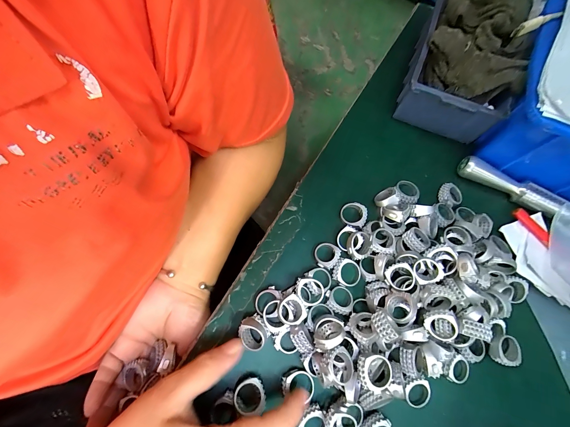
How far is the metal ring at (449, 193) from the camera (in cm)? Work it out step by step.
Edges: (437, 195), (462, 195)
Actual size: about 2.5 cm
Size in the image = 462 - 437 = 25 px
Focal length: about 260 px
Distance from the camera = focal length * actual size / size in the image = 260 * 2.5 / 25 = 26.0 cm
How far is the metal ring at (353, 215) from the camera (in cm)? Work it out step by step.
Edges: (339, 215), (367, 215)
Actual size: about 2.7 cm
Size in the image = 367 - 339 = 28 px
Distance from the camera = focal length * actual size / size in the image = 260 * 2.7 / 28 = 25.1 cm
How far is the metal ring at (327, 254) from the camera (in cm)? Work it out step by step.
Edges: (313, 254), (341, 254)
Actual size: about 2.5 cm
Size in the image = 341 - 313 = 28 px
Distance from the camera = focal length * actual size / size in the image = 260 * 2.5 / 28 = 23.2 cm
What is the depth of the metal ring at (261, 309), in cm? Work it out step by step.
Edges: (270, 286), (269, 317)
Actual size: about 2.7 cm
Size in the image = sqrt((270 - 269)^2 + (317 - 286)^2) = 31 px
Distance from the camera = focal length * actual size / size in the image = 260 * 2.7 / 31 = 22.6 cm
